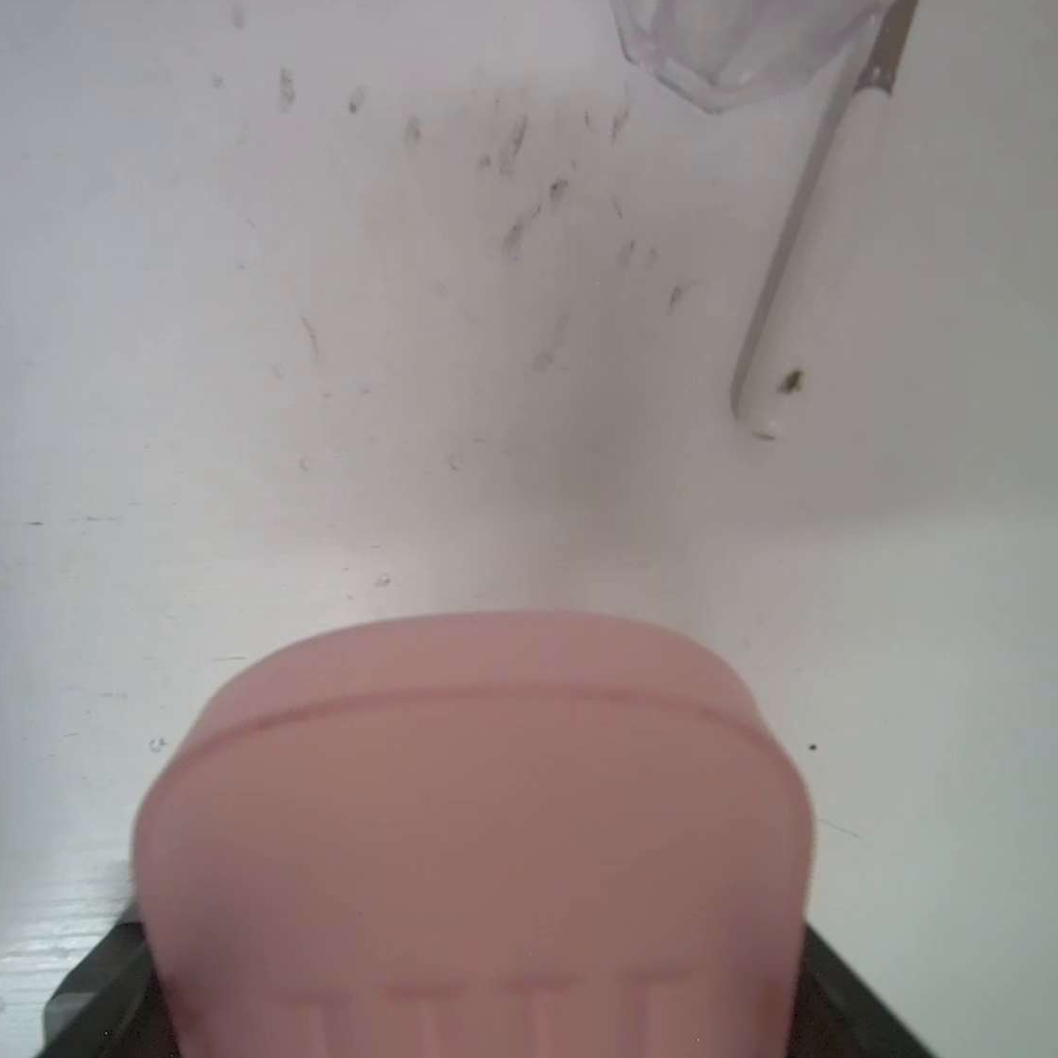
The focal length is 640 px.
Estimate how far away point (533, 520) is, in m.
0.174
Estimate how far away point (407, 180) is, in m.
0.166
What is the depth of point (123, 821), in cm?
17.7
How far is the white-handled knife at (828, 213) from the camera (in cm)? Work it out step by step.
True span ≈ 1.8 cm
Edge pixels: (795, 202), (864, 225)
Apparent span = sqrt((864 - 795)^2 + (225 - 202)^2) = 73 px
Depth = focal length * true span / apparent span = 640 * 1.8 / 73 = 15.8 cm
